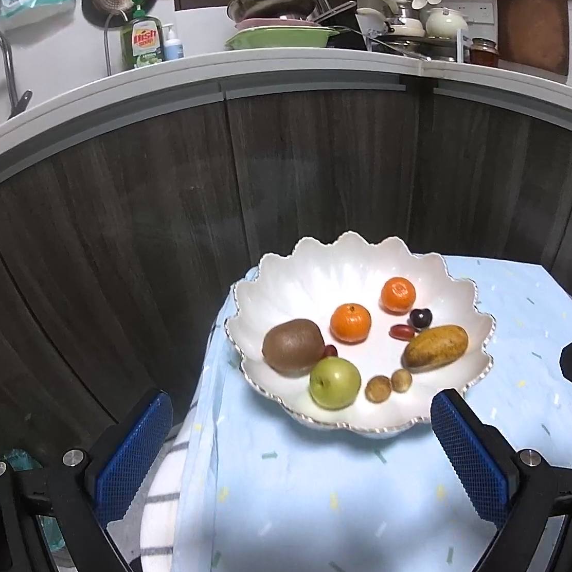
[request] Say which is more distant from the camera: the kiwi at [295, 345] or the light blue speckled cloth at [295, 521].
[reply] the kiwi
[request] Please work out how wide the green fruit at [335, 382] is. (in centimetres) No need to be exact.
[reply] roughly 5 centimetres
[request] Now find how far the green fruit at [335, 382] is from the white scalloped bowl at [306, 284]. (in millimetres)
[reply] roughly 170 millimetres
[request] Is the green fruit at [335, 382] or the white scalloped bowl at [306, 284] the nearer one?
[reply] the green fruit
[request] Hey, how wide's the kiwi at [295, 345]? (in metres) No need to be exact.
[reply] roughly 0.06 metres
